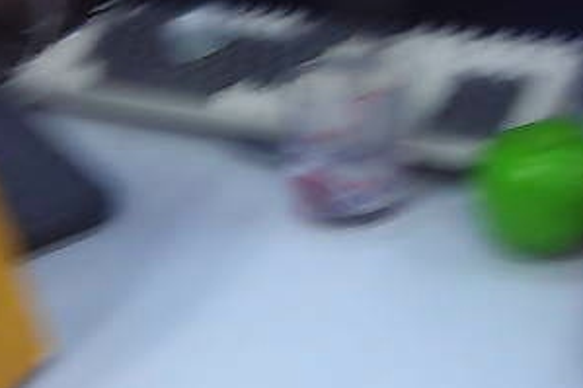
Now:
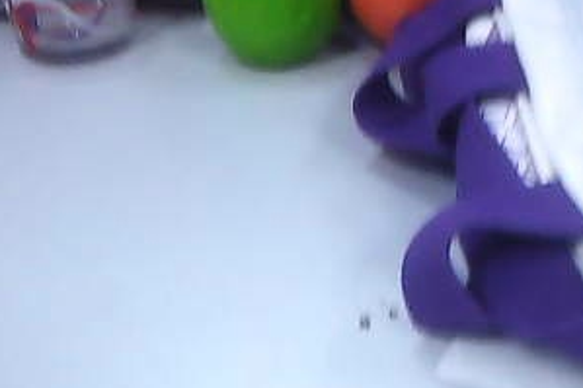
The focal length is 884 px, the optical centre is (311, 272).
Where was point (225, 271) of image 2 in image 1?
out of view
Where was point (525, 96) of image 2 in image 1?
out of view
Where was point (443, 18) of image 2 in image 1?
out of view
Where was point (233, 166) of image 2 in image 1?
[487, 374]
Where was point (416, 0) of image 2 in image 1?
out of view
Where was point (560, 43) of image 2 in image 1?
out of view
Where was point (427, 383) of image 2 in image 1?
out of view
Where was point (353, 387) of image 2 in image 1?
out of view
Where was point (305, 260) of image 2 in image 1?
out of view
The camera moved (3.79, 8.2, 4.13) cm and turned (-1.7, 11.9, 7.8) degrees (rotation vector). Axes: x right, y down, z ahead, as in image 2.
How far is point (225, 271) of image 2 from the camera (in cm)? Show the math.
In image 1: out of view, so can't triangulate
Depth ~ 35.5 cm
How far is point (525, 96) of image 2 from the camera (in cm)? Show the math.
In image 1: out of view, so can't triangulate
Depth ~ 33.5 cm
